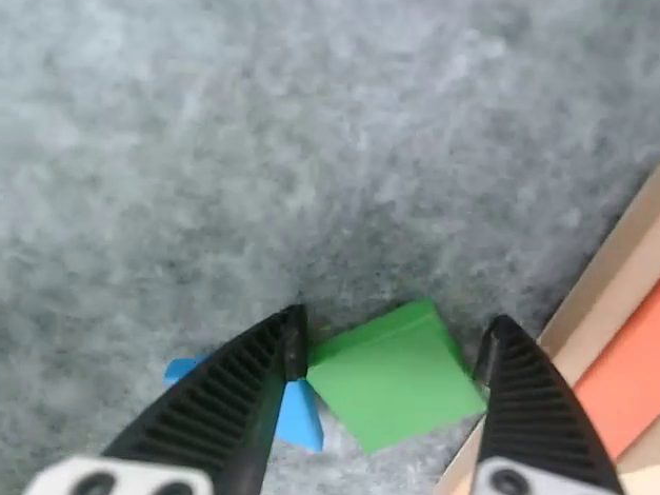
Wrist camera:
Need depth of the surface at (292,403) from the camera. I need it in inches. It's about 4.7 in away.
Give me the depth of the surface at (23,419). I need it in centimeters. Depth: 14.2 cm.
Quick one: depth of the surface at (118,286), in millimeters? About 116 mm from the camera.
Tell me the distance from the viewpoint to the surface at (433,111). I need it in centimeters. It's about 9.2 cm away.
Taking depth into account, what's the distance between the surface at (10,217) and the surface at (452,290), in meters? 0.102 m or so.
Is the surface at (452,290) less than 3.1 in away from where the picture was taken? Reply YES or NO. NO.
